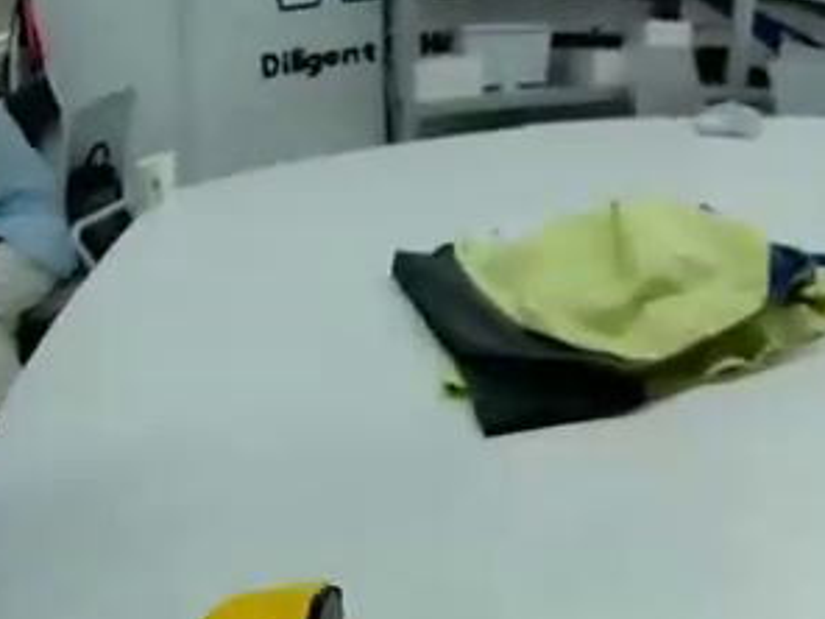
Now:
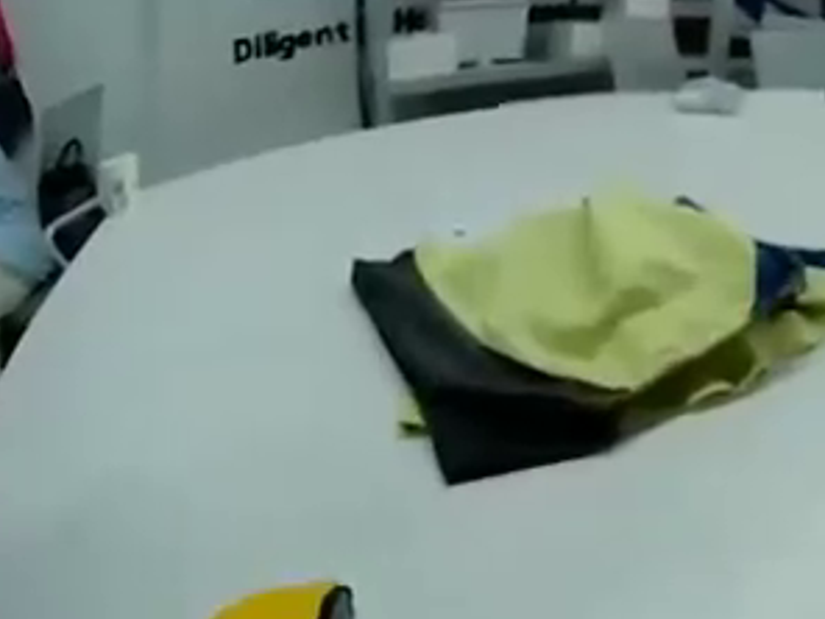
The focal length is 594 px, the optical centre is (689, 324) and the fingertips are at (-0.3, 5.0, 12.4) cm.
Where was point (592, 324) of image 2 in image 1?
[620, 306]
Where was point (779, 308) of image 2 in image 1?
[790, 298]
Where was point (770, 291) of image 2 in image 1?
[782, 282]
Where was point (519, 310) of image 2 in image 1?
[553, 295]
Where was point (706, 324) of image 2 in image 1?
[724, 309]
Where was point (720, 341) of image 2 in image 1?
[737, 323]
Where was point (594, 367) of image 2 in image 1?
[622, 342]
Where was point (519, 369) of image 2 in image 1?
[553, 343]
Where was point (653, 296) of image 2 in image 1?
[676, 285]
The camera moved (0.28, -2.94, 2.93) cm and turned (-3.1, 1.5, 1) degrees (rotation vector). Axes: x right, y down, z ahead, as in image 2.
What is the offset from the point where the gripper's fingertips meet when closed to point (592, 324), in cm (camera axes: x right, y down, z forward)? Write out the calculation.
Match in image 1: (620, 306)
Lens distortion: small
Corrected for the turn = (620, 306) rotated by (3.1, -1.5, -1) degrees = (603, 275)
Shift in y = 275 - 324 = -49 px
Pixels from centre = 275 - 324 = -49 px
Depth = (focal length · move down - pixels from centre · move ahead) / shift = (594 · (-2.94) - (-49) · 2.93) / (-49) = (-1746.36 - (-143.57)) / (-49) = -1602.79 / (-49) = 32.7 cm
Right of the camera = (x - centre x) · depth / focal length = (592 - 689) · 32.7 / 594 = -5.3 cm
Down from the camera = (y - centre y) · depth / focal length = (324 - 324) · 32.7 / 594 = 0.0 cm
Offset = (right, down, depth) - fingertips = (-5.3, 0.0, 32.7) - (-0.3, 5.0, 12.4) = (-5.0, -5.0, 20.3) cm
Would closing now pinch that exact spot? no
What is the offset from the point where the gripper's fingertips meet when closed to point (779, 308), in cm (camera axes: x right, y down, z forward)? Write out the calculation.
Match in image 1: (790, 298)
Lens distortion: small
Corrected for the turn = (790, 298) rotated by (3.1, -1.5, -1) degrees = (774, 264)
Shift in y = 264 - 308 = -44 px
Pixels from centre = 264 - 324 = -60 px
Depth = (focal length · move down - pixels from centre · move ahead) / shift = (594 · (-2.94) - (-60) · 2.93) / (-44) = (-1746.36 - (-175.8)) / (-44) = -1570.56 / (-44) = 35.7 cm
Right of the camera = (x - centre x) · depth / focal length = (779 - 689) · 35.7 / 594 = 5.4 cm
Down from the camera = (y - centre y) · depth / focal length = (308 - 324) · 35.7 / 594 = -1.0 cm
Offset = (right, down, depth) - fingertips = (5.4, -1.0, 35.7) - (-0.3, 5.0, 12.4) = (5.7, -6.0, 23.3) cm
Would closing now pinch that exact spot? no
